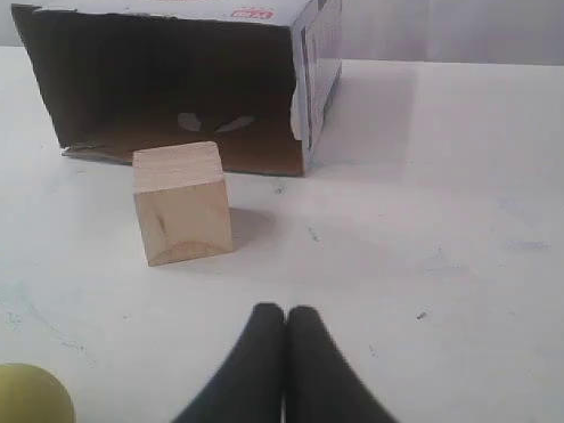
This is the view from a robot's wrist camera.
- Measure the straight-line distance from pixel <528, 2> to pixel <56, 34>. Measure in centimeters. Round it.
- 55 cm.
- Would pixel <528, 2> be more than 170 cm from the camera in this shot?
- No.
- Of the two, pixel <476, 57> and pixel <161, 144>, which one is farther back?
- Pixel <476, 57>.
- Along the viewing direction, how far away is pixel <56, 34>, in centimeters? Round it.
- 49 cm.
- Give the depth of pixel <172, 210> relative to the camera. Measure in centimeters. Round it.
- 38 cm.
